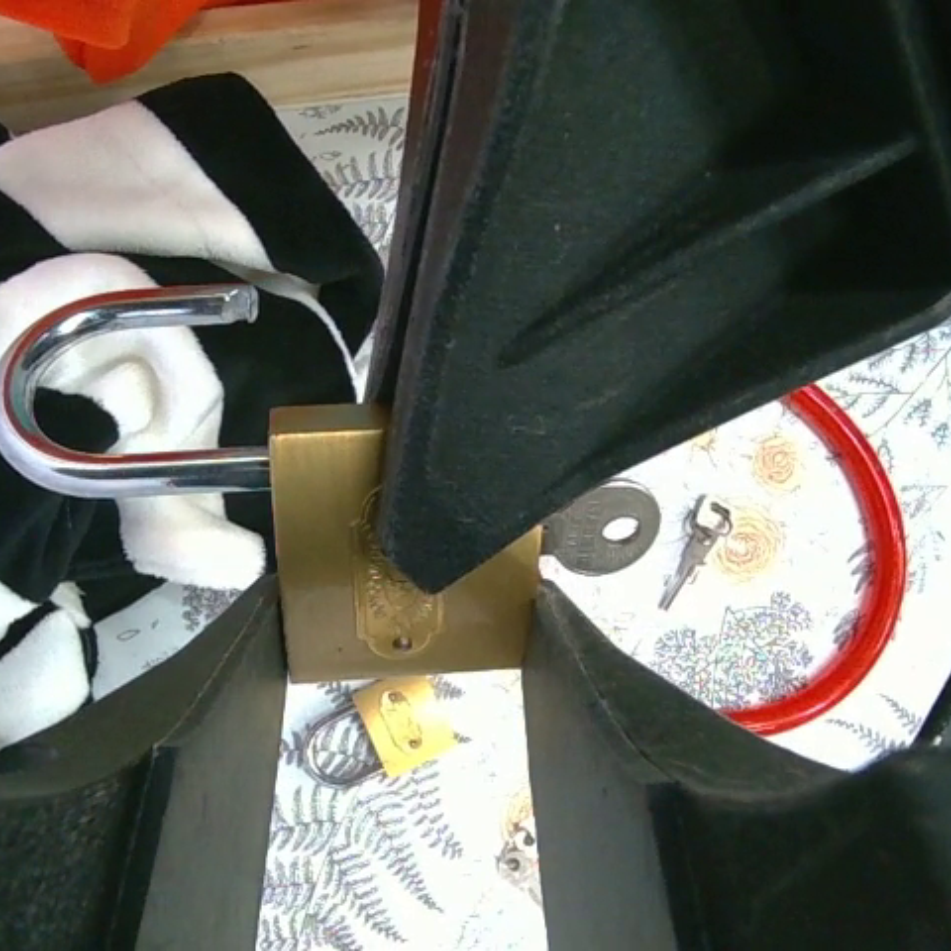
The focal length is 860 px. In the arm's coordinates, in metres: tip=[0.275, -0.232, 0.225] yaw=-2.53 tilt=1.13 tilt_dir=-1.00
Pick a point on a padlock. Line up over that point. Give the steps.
Padlock: at (367, 629)
Where the gripper would land: (409, 591)
Offset right in the picture ≈ -0.008 m
Offset up in the picture ≈ -0.008 m
Picture right, in the arm's axes = (cos(yaw), sin(yaw)) = (cos(-2.53), sin(-2.53)) = (-0.819, -0.574)
Picture up, in the arm's axes = (-sin(yaw), cos(yaw)) = (0.574, -0.819)
Move = offset right · picture right + offset up · picture up = -0.008 · (-0.819, -0.574) + (-0.008) · (0.574, -0.819) = (0.002, 0.011) m
New position = tip + move = (0.275, -0.232) + (0.002, 0.011) = (0.277, -0.221) m
Distance to move = √(0.002² + 0.011²) = 0.011 m
Lined up to begin with (within 0.02 m)? 0.011 < 0.02, so yes
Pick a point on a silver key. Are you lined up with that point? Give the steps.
Silver key: at (712, 520)
Where the gripper would land: (409, 591)
Offset right in the picture ≈ 0.149 m
Offset up in the picture ≈ 0.061 m
Picture right, in the arm's axes = (cos(yaw), sin(yaw)) = (cos(-2.53), sin(-2.53)) = (-0.819, -0.574)
Picture up, in the arm's axes = (-sin(yaw), cos(yaw)) = (0.574, -0.819)
Move = offset right · picture right + offset up · picture up = 0.149 · (-0.819, -0.574) + 0.061 · (0.574, -0.819) = (-0.087, -0.135) m
New position = tip + move = (0.275, -0.232) + (-0.087, -0.135) = (0.188, -0.367) m
Distance to move = √((-0.087)² + (-0.135)²) = 0.161 m
Lined up (within 0.02 m)? 0.161 ≥ 0.02, so no
